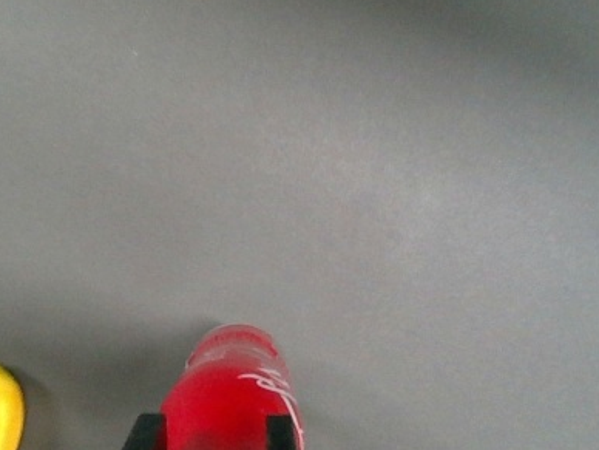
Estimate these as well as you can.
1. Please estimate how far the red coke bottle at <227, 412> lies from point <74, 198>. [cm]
22.3
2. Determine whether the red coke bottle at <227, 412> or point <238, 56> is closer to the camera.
red coke bottle at <227, 412>
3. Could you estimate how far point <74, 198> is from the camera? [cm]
34.3
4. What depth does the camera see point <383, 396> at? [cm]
35.3
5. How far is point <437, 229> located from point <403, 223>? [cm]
2.0
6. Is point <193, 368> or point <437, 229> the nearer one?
point <193, 368>
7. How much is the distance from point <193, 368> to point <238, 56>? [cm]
21.2
